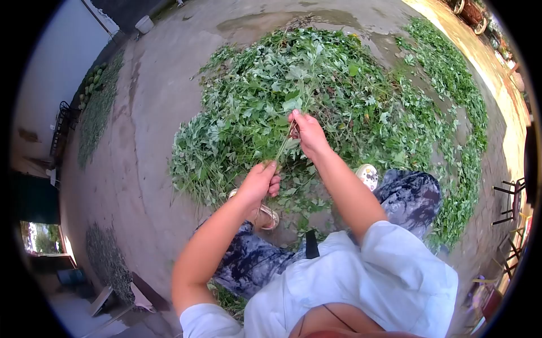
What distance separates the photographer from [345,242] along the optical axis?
1.228 ft

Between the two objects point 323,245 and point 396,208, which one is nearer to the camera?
point 396,208

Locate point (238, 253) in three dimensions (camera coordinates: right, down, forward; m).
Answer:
(-0.084, 0.208, 0.362)

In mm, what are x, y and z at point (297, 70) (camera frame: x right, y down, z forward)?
(58, -234, 382)

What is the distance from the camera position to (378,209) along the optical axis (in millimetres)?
306

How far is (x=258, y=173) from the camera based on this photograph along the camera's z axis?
0.33 meters

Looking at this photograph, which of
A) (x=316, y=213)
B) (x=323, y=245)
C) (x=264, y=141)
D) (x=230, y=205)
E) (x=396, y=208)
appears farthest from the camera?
(x=316, y=213)

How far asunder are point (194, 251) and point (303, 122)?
32.8 cm

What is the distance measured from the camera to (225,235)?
11.22 inches

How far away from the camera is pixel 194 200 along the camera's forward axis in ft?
2.77

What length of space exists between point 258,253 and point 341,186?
0.26 metres

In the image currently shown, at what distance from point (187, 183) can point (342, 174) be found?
2.399ft

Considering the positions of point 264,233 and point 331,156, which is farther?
point 264,233

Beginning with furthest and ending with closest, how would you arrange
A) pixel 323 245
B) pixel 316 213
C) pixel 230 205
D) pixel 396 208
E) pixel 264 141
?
1. pixel 316 213
2. pixel 264 141
3. pixel 323 245
4. pixel 396 208
5. pixel 230 205

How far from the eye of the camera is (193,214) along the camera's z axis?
2.818 feet

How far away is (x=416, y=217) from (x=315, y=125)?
31.4 cm

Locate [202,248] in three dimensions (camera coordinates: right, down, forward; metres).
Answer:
(-0.121, 0.141, 0.250)

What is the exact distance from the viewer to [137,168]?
98.3 centimetres

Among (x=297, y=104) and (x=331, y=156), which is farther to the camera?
(x=297, y=104)

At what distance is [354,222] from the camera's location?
12.41 inches

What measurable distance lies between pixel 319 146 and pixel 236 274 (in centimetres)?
34.6

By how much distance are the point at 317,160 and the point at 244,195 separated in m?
0.17

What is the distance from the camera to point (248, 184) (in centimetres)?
31.7
